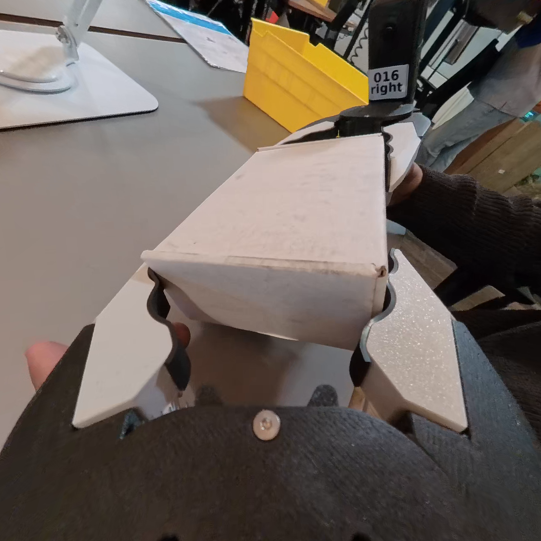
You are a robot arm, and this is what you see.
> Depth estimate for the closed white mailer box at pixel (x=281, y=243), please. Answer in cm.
That's 9.3 cm.
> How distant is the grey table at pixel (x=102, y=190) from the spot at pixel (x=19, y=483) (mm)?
Around 221 mm.
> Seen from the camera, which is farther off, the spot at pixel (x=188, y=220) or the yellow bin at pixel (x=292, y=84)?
That would be the yellow bin at pixel (x=292, y=84).
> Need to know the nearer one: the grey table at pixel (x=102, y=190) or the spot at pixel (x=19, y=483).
I'd say the spot at pixel (x=19, y=483).
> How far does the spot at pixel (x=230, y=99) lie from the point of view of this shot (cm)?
The spot at pixel (x=230, y=99) sits about 41.1 cm away.
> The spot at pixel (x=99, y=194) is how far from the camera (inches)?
The spot at pixel (x=99, y=194) sits about 7.9 in away.
